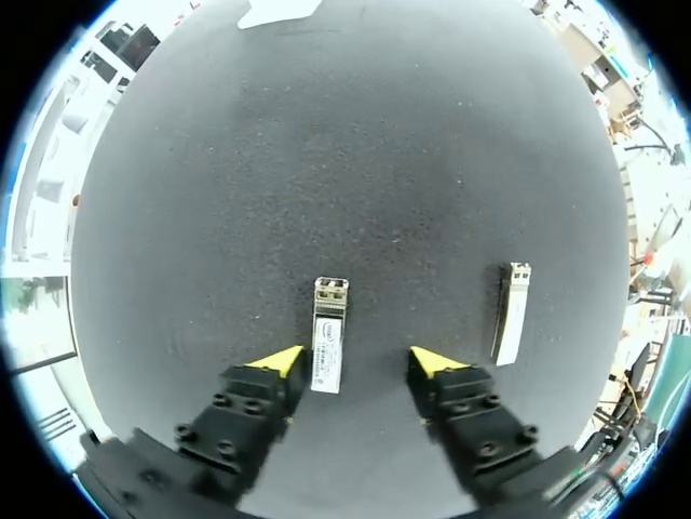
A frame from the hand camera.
Q: Looking at this photo, what's the depth of the point at (379,430), in millimetres? No need to be exact. Tell me briefly.
A: About 103 mm from the camera.
Q: need distance the point at (379,430) to the point at (340,322)
[millimetres] No need to be exact. Tell me briefly.
A: Looks like 71 mm.
Q: What's the camera's distance to the point at (477,377), in millimetres? No need to be exact. Answer in a sentence.
A: I'd estimate 69 mm.
Q: What depth would a depth sensor at the camera report for the point at (425,167), in millimetres? No need to be exact. Answer in a sentence.
A: The point at (425,167) sits about 107 mm away.
Q: What's the 3D distance the point at (247,270) to the point at (425,167), in millimetres? No need to be exact. Tell me briefly.
A: 106 mm
Q: How far from the camera would you say the point at (452,103) is, in millimetres? No need to be exact. Answer in a sentence.
A: It's 108 mm away.
Q: Calculate the distance from the point at (302,363) to the point at (477,377). [millimetres] No need to be exact. Tell me briefly.
A: Somewhere around 77 mm.
Q: Check whether the distance from the camera to the point at (247,270) is below 190 mm.
A: yes
